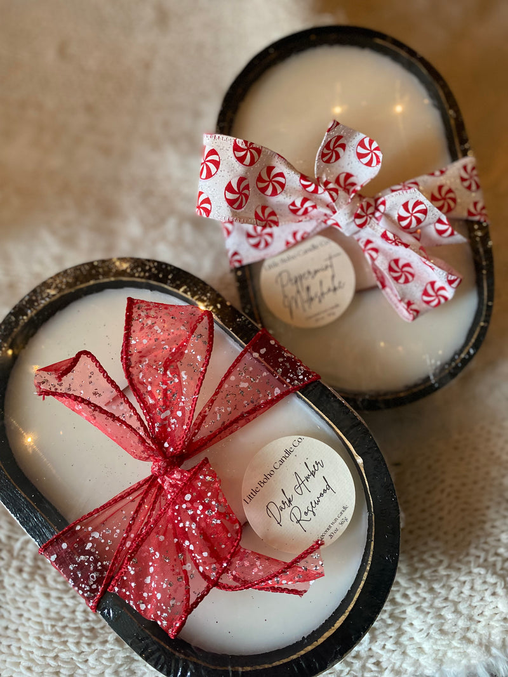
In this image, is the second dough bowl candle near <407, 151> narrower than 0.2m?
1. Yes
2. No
1. Yes
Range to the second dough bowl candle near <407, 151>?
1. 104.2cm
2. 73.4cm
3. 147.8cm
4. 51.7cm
4. 51.7cm
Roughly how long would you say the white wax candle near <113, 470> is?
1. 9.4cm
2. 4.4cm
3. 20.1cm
3. 20.1cm
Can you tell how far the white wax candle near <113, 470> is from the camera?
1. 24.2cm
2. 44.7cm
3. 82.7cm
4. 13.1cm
2. 44.7cm
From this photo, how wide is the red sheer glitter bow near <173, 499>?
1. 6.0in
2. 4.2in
1. 6.0in
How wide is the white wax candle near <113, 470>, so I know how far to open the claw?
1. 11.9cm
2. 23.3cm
1. 11.9cm
